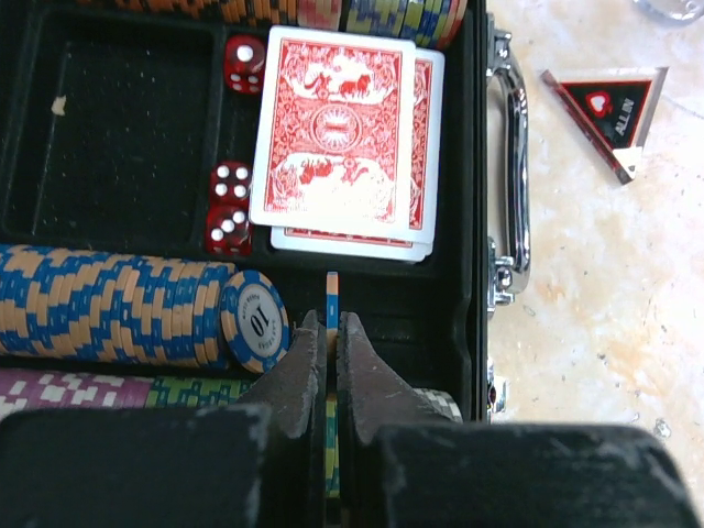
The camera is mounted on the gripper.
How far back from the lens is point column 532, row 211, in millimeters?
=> 239 mm
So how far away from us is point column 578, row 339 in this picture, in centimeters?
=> 23.2 cm
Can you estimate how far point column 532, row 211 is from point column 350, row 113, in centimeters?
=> 10.6 cm
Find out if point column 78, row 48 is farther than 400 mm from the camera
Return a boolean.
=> false
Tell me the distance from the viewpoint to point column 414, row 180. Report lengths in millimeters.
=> 199 mm
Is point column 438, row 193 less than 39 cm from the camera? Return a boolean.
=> true
